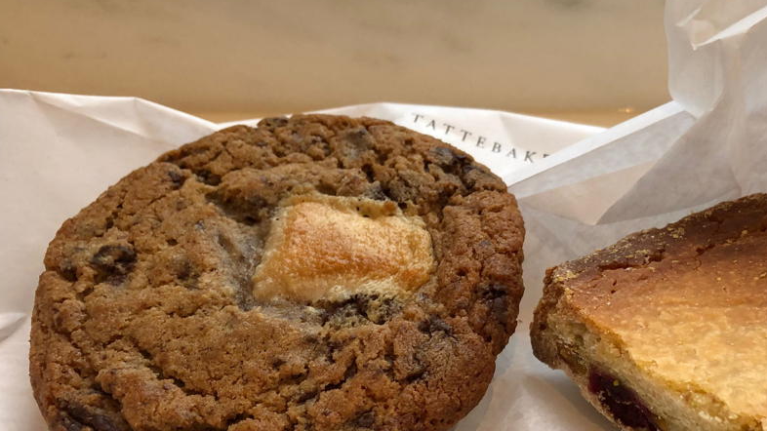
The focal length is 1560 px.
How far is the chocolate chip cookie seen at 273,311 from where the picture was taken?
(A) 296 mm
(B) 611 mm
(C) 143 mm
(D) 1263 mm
(A)
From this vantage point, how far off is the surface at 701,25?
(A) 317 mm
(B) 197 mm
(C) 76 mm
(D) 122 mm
(A)
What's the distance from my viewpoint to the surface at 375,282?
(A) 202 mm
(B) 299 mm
(B)
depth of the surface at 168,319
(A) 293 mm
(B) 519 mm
(A)
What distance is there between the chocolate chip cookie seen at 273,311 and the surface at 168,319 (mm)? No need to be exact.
20 mm
